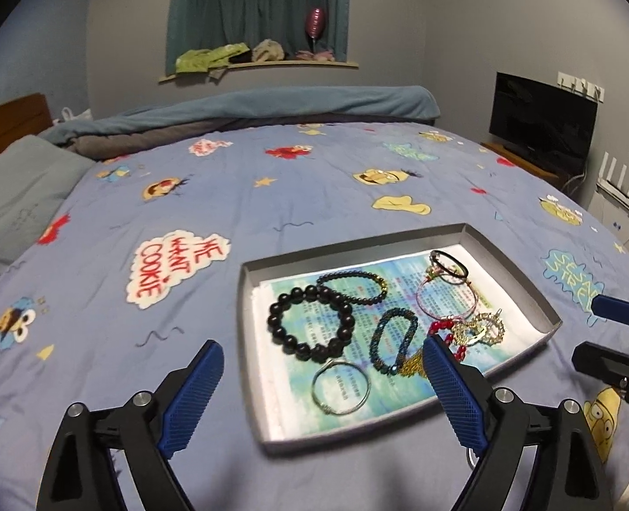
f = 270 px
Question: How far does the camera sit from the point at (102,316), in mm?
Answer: It's roughly 249 mm from the lens.

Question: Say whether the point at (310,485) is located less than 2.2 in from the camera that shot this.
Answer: Nope

